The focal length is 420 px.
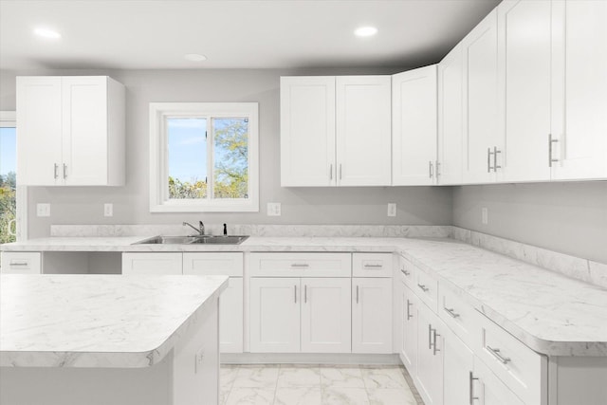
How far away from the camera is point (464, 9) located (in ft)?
8.46

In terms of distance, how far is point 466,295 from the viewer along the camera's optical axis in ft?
5.49

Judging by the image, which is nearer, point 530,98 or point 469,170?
point 530,98

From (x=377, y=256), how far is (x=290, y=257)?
2.14 feet

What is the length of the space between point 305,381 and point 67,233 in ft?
8.29

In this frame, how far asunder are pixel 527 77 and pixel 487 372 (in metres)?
1.22

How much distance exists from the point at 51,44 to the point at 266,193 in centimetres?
204

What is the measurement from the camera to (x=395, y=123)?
11.1ft

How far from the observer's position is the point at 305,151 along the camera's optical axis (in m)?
3.44

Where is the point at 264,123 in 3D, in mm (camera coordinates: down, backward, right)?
(-714, -3779, -357)

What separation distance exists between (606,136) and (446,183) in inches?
64.7

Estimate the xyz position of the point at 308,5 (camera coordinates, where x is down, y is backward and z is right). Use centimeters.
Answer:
(-119, -252, 3)

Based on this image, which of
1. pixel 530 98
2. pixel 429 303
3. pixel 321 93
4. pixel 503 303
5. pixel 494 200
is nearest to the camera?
pixel 503 303

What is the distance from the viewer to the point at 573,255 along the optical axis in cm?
200

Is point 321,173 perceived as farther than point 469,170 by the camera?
Yes

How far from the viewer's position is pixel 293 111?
135 inches

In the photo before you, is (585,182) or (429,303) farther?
(429,303)

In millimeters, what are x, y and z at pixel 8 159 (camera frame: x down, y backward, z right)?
(-402, -3924, -2782)

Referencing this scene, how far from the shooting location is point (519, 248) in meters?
2.47

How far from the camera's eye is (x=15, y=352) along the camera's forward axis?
966 millimetres

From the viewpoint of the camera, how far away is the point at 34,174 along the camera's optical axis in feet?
11.4

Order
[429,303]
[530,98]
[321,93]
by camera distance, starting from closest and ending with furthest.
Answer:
[530,98], [429,303], [321,93]

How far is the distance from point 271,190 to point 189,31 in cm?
147
